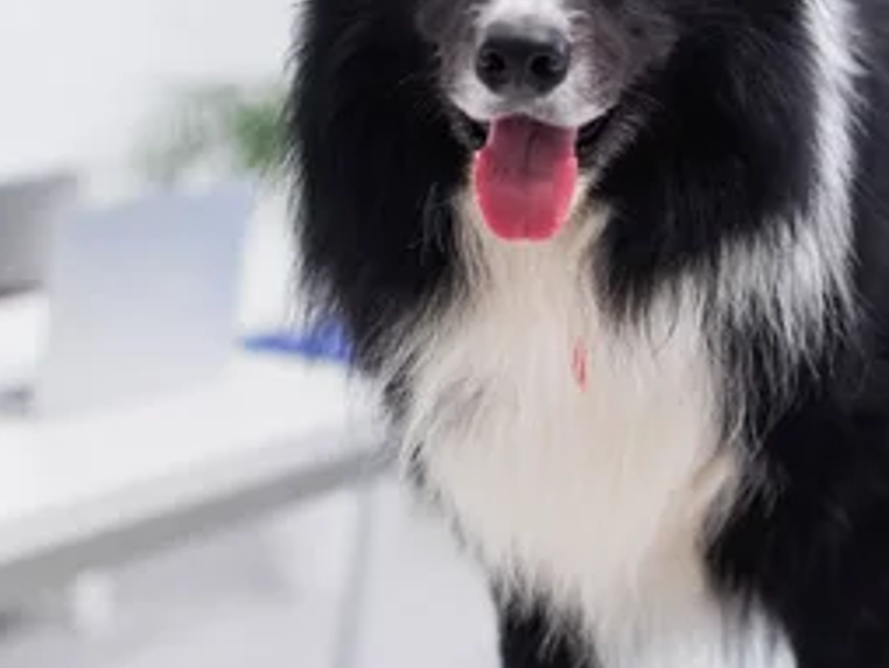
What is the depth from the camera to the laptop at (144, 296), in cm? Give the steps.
Edges: (144, 195), (144, 397)
Real size across the line of sight ~ 24.6 cm
Size in pixels = 397 - 195 = 202 px
Focal length ~ 2190 px
Distance = focal length * real size / size in pixels = 2190 * 24.6 / 202 = 266.7 cm
